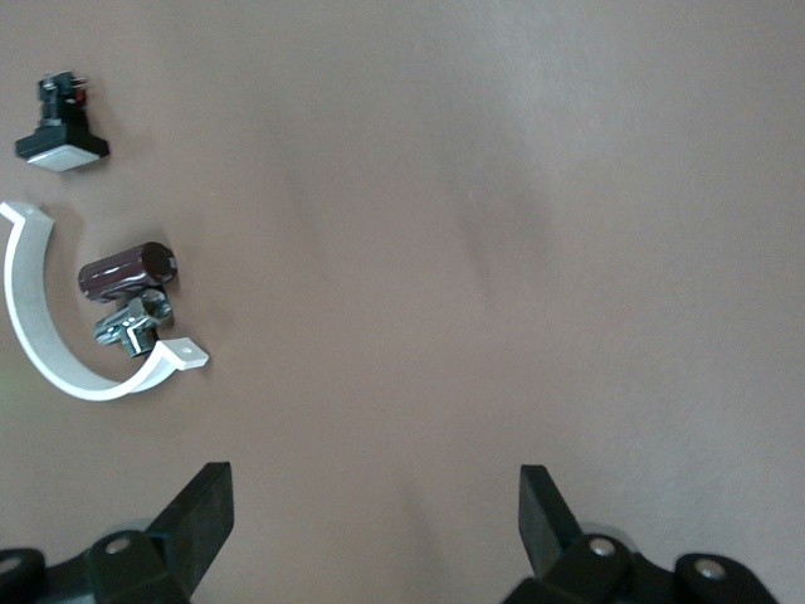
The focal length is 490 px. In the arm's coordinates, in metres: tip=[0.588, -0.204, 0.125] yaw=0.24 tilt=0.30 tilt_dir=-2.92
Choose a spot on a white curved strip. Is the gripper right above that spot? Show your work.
White curved strip: at (50, 340)
Where the gripper would land: (454, 394)
Offset right in the image ≈ -0.319 m
Offset up in the image ≈ 0.023 m
Image right, in the arm's axes = (cos(yaw), sin(yaw)) = (cos(0.24), sin(0.24)) = (0.971, 0.238)
Image up, in the arm's axes = (-sin(yaw), cos(yaw)) = (-0.238, 0.971)
Move = offset right * image right + offset up * image up = -0.319 * (0.971, 0.238) + 0.023 * (-0.238, 0.971) = (-0.315, -0.054) m
Goal = tip + move = (0.588, -0.204) + (-0.315, -0.054) = (0.273, -0.258) m
Length of the move = sqrt((-0.315)^2 + (-0.054)^2) = 0.320 m
Lined up (within 0.02 m)? 0.320 >= 0.02, so no
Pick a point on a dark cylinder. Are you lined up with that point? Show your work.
Dark cylinder: at (127, 271)
Where the gripper would land: (454, 394)
Offset right in the image ≈ -0.215 m
Offset up in the image ≈ 0.076 m
Image right, in the arm's axes = (cos(yaw), sin(yaw)) = (cos(0.24), sin(0.24)) = (0.971, 0.238)
Image up, in the arm's axes = (-sin(yaw), cos(yaw)) = (-0.238, 0.971)
Move = offset right * image right + offset up * image up = -0.215 * (0.971, 0.238) + 0.076 * (-0.238, 0.971) = (-0.227, 0.023) m
Goal = tip + move = (0.588, -0.204) + (-0.227, 0.023) = (0.361, -0.181) m
Length of the move = sqrt((-0.227)^2 + 0.023^2) = 0.228 m
Lined up (within 0.02 m)? 0.228 >= 0.02, so no
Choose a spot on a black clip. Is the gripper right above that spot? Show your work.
Black clip: at (59, 125)
Where the gripper would land: (454, 394)
Offset right in the image ≈ -0.264 m
Offset up in the image ≈ 0.175 m
Image right, in the arm's axes = (cos(yaw), sin(yaw)) = (cos(0.24), sin(0.24)) = (0.971, 0.238)
Image up, in the arm's axes = (-sin(yaw), cos(yaw)) = (-0.238, 0.971)
Move = offset right * image right + offset up * image up = -0.264 * (0.971, 0.238) + 0.175 * (-0.238, 0.971) = (-0.298, 0.107) m
Goal = tip + move = (0.588, -0.204) + (-0.298, 0.107) = (0.290, -0.097) m
Length of the move = sqrt((-0.298)^2 + 0.107^2) = 0.317 m
Lined up (within 0.02 m)? 0.317 >= 0.02, so no
